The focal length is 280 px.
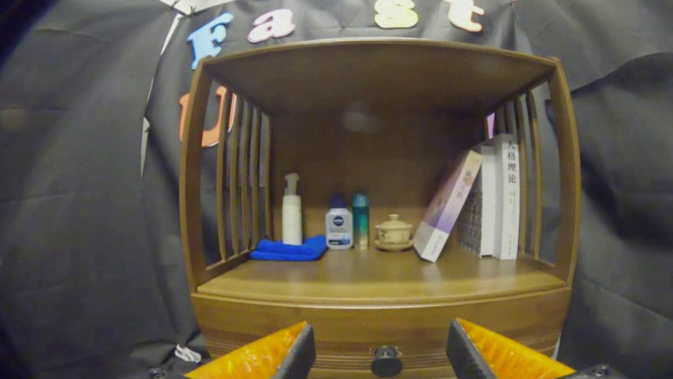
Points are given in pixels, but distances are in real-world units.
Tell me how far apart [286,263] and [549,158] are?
36.67 inches

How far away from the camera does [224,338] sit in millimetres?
312

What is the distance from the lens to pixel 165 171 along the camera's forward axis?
1007 mm

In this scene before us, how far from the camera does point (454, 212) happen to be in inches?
18.66

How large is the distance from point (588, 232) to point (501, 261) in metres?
0.635

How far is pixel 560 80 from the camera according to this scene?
30.0cm

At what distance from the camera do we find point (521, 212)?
1.444ft

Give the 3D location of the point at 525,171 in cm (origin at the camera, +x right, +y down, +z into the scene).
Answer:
(34.6, -4.8, 43.5)

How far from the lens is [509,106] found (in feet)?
1.599

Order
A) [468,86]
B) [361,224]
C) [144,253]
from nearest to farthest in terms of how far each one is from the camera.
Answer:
[468,86] < [361,224] < [144,253]

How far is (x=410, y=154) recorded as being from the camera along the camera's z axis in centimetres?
69.1

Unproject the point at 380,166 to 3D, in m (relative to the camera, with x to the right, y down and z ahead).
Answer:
(0.108, -0.066, 0.699)

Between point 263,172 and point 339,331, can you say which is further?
point 263,172

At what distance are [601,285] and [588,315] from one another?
13.0cm

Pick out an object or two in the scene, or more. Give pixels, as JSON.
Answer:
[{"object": "bench", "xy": [382, 276]}, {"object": "drawer knob", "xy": [386, 361]}]

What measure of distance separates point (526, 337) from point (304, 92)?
64.4 centimetres

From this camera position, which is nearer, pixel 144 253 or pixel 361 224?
pixel 361 224

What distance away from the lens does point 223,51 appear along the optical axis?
3.316 feet
